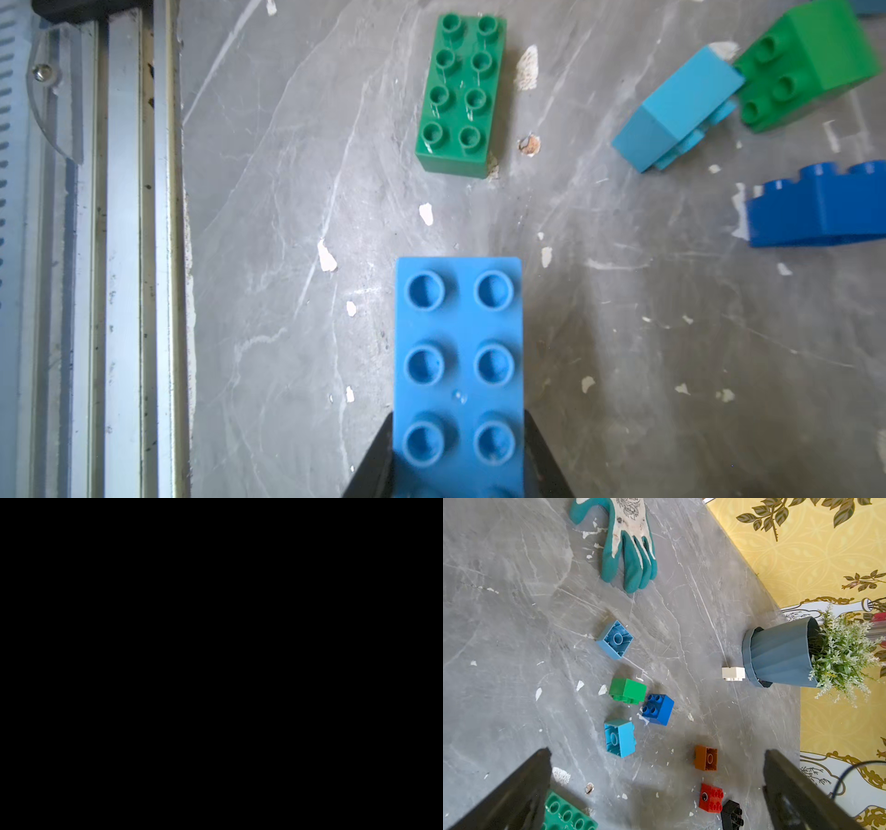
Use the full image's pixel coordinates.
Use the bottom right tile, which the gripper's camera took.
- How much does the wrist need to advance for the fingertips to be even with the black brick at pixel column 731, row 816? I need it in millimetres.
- about 147 mm
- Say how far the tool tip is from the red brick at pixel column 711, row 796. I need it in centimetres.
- about 32.6 cm
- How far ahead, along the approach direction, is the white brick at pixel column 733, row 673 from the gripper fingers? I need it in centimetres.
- about 29.2 cm
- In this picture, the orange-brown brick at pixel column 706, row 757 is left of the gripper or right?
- right
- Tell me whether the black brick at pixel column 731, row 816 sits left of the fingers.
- no
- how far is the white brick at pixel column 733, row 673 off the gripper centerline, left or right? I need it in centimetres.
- right: 15.1 cm
